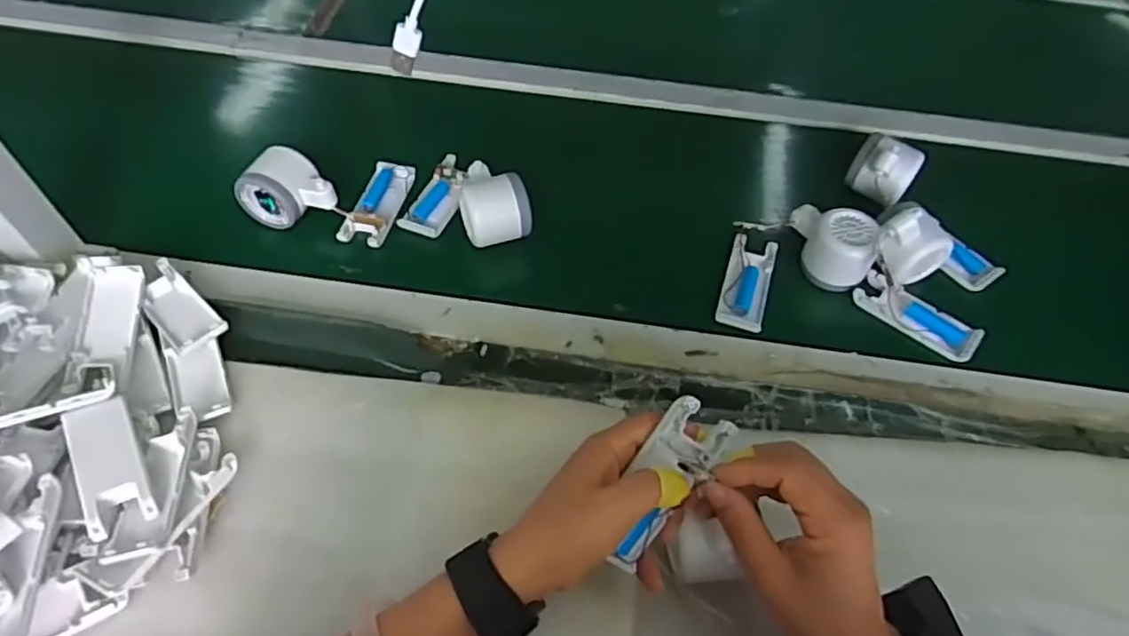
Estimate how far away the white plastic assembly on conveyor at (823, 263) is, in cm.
60.1
